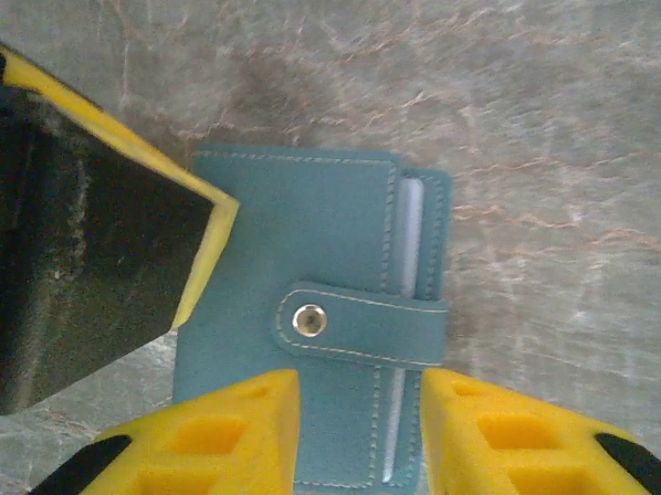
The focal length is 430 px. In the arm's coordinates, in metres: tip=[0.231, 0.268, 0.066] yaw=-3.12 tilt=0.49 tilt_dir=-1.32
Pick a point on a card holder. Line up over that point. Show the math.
Card holder: at (315, 293)
Going straight down, the gripper lands at: (374, 344)
Gap right in the picture ~ -0.018 m
Gap up in the picture ~ 0.015 m
Picture right, in the arm's axes = (cos(yaw), sin(yaw)) = (cos(-3.12), sin(-3.12)) = (-1.000, -0.022)
Picture up, in the arm's axes = (-sin(yaw), cos(yaw)) = (0.022, -1.000)
Move = gap right * picture right + gap up * picture up = -0.018 * (-1.000, -0.022) + 0.015 * (0.022, -1.000) = (0.018, -0.015) m
Goal = tip + move = (0.231, 0.268) + (0.018, -0.015) = (0.249, 0.253) m
Length of the move = sqrt(0.018**2 + (-0.015)**2) = 0.023 m
Lined up before the move (within 0.02 m)? 0.023 >= 0.02, so no
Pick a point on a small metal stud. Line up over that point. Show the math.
Small metal stud: at (311, 317)
Going straight down, the gripper lands at: (374, 344)
Gap right in the picture ~ -0.019 m
Gap up in the picture ~ 0.007 m
Picture right, in the arm's axes = (cos(yaw), sin(yaw)) = (cos(-3.12), sin(-3.12)) = (-1.000, -0.022)
Picture up, in the arm's axes = (-sin(yaw), cos(yaw)) = (0.022, -1.000)
Move = gap right * picture right + gap up * picture up = -0.019 * (-1.000, -0.022) + 0.007 * (0.022, -1.000) = (0.019, -0.007) m
Goal = tip + move = (0.231, 0.268) + (0.019, -0.007) = (0.250, 0.261) m
Length of the move = sqrt(0.019**2 + (-0.007)**2) = 0.02025 m
Lined up before the move (within 0.02 m)? 0.02025 >= 0.02, so no
